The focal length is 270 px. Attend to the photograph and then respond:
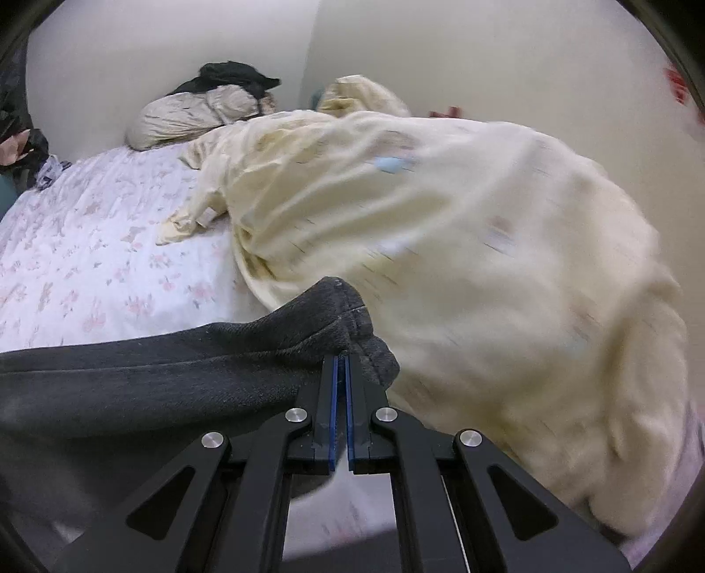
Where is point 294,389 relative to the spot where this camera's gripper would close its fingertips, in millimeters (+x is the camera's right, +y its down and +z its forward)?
(-29, 18, 17)

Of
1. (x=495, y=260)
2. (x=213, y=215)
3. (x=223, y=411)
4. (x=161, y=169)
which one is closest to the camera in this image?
(x=223, y=411)

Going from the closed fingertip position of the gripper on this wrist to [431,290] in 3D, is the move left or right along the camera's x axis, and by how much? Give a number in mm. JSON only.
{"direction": "right", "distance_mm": 64}

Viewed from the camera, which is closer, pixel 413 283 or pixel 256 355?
pixel 256 355

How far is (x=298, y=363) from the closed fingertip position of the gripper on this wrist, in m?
0.036

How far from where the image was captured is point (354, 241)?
23.0 centimetres

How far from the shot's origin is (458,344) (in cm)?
18.4

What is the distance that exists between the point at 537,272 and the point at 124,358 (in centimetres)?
30.8

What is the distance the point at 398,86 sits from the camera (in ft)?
1.993

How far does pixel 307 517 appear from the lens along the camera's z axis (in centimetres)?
19.9

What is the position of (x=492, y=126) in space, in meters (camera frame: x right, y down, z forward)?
(0.164, -0.182, 0.221)

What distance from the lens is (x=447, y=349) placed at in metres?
0.188

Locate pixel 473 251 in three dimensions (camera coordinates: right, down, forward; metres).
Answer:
(0.099, -0.032, 0.187)

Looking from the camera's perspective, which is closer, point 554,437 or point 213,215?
point 554,437

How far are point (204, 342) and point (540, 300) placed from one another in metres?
0.238

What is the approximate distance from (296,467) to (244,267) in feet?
1.051

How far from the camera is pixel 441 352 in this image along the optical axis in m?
0.189

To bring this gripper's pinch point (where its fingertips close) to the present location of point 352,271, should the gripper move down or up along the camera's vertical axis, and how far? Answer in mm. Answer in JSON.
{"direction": "up", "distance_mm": 54}

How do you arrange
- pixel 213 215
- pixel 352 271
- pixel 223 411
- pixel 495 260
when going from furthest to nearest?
pixel 213 215 → pixel 352 271 → pixel 495 260 → pixel 223 411

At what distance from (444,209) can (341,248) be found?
0.095 metres

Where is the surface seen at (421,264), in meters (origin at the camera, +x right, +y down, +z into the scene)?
(0.060, -0.022, 0.198)

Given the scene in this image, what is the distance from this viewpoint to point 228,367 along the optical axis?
0.153 metres

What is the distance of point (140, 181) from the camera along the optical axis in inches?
22.92

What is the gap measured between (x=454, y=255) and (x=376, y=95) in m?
0.514

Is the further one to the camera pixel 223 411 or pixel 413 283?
pixel 413 283

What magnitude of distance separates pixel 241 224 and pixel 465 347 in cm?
30.2

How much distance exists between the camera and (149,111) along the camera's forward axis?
0.711 metres
